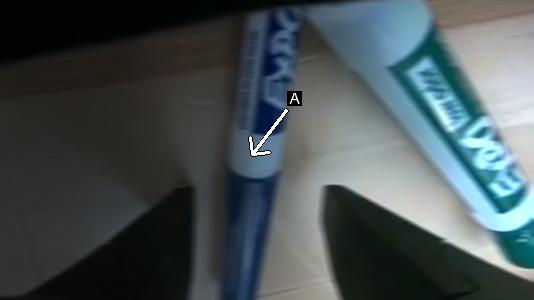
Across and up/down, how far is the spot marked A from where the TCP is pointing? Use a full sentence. Getting the TCP in line with the spot marked A takes 0.1 in to the left and 0.8 in up.
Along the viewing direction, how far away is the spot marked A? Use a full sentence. The distance between the lens and the spot marked A is 3.6 in.
